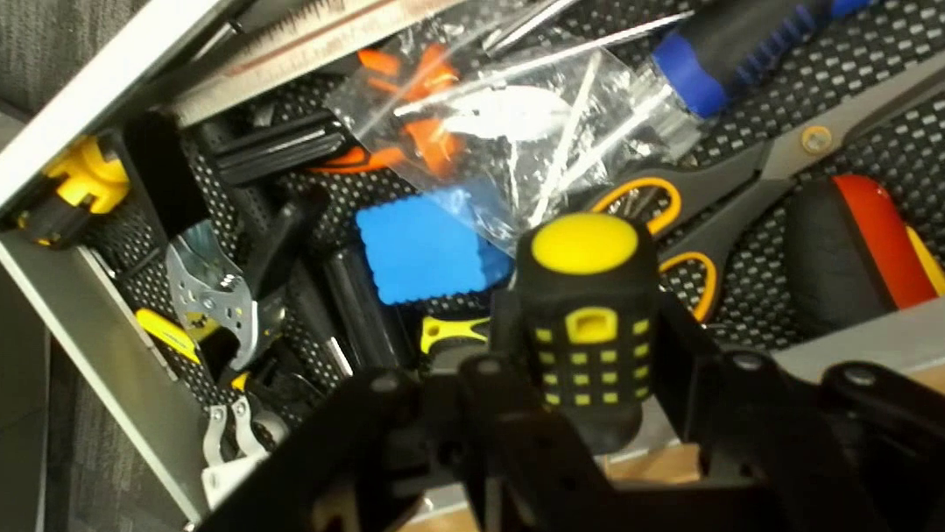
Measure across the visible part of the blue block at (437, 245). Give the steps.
True size ≈ 4.6 cm
Opposite edges: (425, 194), (449, 295)
Size in pixels = √((449 - 425)² + (295 - 194)²) = 104 px
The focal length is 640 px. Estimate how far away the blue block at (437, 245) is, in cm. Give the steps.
Depth = focal length × true size / size in pixels = 640 × 4.6 / 104 = 28.3 cm
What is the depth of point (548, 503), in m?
0.080
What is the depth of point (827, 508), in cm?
7.8
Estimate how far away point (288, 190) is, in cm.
31.1
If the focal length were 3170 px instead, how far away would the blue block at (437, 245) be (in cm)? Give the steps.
Depth = focal length × true size / size in pixels = 3170 × 4.6 / 104 = 140.2 cm
